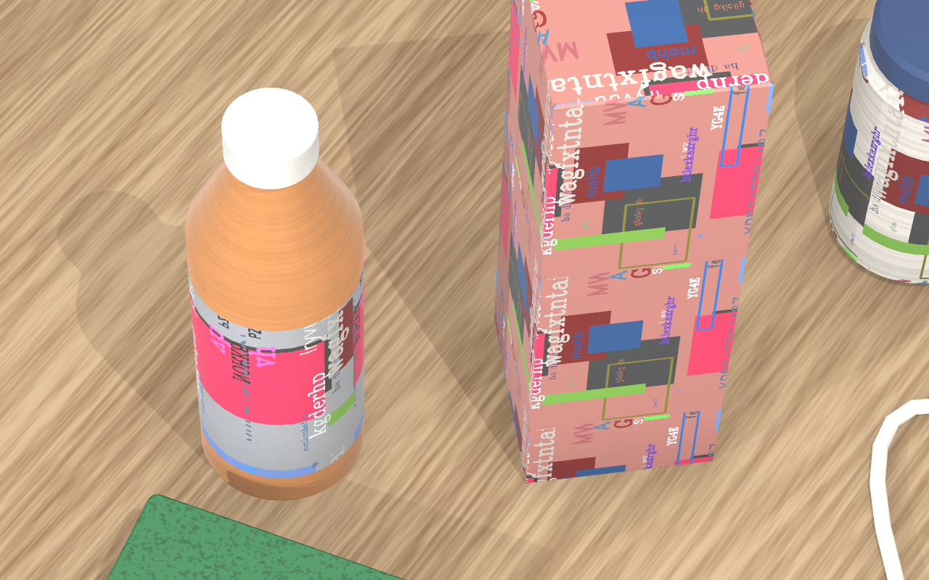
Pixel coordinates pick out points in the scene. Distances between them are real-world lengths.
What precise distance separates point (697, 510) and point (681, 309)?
0.330 feet

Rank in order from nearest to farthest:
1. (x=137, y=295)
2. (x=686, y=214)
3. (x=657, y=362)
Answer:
(x=686, y=214), (x=657, y=362), (x=137, y=295)

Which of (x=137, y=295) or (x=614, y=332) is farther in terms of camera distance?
(x=137, y=295)

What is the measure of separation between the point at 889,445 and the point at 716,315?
4.47 inches

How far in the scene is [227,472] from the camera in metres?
1.13

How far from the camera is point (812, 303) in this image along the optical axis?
1184 mm

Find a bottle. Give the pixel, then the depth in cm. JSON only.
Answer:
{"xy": [277, 304], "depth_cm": 103.2}

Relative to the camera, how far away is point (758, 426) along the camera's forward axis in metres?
1.15

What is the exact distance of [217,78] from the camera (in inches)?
48.72

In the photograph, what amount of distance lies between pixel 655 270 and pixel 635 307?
0.069ft

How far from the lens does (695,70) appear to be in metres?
0.97

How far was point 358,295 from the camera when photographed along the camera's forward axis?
106.1 centimetres

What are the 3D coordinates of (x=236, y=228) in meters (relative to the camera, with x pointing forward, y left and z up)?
(1.020, 0.072, 0.019)

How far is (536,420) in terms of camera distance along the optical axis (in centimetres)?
110.3

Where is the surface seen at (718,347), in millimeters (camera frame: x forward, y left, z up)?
(1083, -85, -19)

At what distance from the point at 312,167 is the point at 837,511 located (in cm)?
24.6

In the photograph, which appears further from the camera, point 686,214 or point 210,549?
point 210,549

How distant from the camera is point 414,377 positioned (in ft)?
3.81
